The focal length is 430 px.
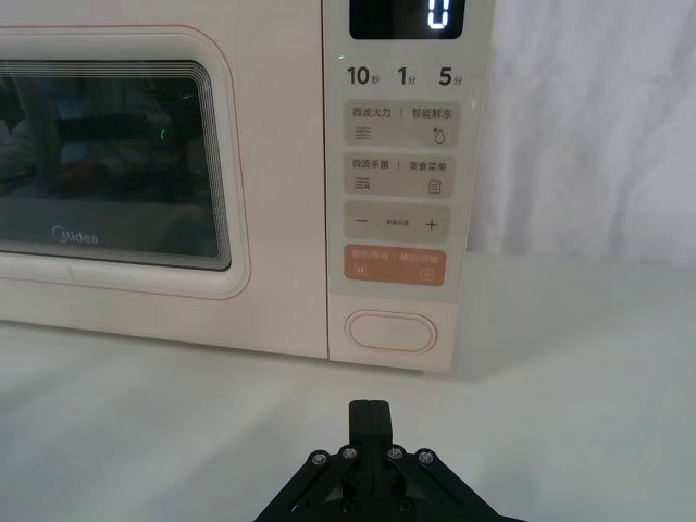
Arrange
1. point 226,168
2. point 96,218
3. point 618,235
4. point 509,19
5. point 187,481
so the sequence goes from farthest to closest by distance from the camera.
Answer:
1. point 618,235
2. point 509,19
3. point 96,218
4. point 226,168
5. point 187,481

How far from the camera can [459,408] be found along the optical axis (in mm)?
268

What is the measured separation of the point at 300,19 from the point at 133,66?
9.9cm

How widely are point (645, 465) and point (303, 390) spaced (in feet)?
0.65

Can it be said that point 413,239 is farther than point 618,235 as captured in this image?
No

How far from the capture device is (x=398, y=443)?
0.791 ft

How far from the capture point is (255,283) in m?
0.27

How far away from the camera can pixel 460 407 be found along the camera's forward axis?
26.9 cm

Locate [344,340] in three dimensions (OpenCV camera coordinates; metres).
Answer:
(-0.002, 0.050, 0.278)

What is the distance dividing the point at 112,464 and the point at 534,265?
1.357ft

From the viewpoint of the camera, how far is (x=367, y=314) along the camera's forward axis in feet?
0.87

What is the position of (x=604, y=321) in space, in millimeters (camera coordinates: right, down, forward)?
(217, 49, 359)

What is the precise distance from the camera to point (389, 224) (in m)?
0.24

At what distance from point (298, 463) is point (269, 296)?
3.96 inches

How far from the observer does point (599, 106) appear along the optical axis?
474mm

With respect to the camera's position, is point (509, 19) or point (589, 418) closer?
point (589, 418)

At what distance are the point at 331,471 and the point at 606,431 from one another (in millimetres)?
203

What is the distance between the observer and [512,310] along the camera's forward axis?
14.72 inches

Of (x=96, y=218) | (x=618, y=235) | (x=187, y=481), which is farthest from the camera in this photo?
(x=618, y=235)

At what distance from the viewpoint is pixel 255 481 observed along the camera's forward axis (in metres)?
0.22

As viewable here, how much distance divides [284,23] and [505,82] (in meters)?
0.36

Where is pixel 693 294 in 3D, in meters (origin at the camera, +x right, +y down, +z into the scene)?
(0.330, 0.029, 0.404)

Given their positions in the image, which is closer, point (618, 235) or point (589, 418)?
point (589, 418)
